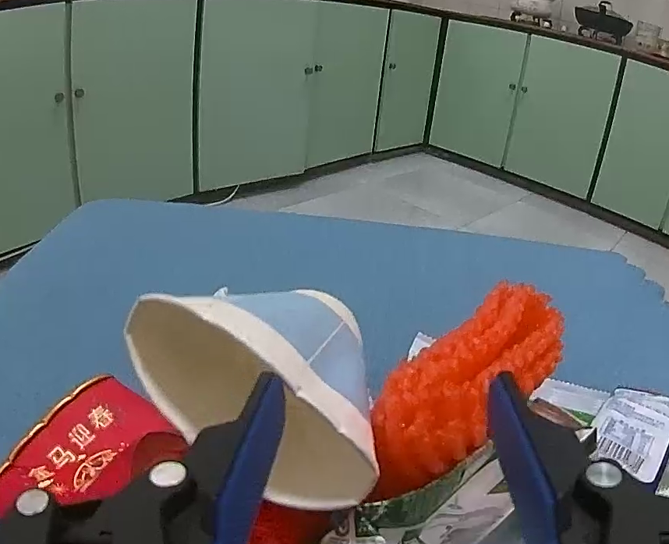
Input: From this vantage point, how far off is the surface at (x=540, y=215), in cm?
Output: 193.0 cm
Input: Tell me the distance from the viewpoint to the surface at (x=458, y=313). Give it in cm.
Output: 32.4 cm
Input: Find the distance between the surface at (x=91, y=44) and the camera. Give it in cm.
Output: 113.6 cm
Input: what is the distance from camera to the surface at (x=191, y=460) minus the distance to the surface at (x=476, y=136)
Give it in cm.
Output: -220.3 cm
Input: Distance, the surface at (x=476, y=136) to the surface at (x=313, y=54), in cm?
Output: 99.9 cm
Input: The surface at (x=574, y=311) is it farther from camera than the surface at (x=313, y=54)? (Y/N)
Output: N
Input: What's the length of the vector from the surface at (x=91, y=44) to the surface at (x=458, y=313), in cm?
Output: 132.0 cm
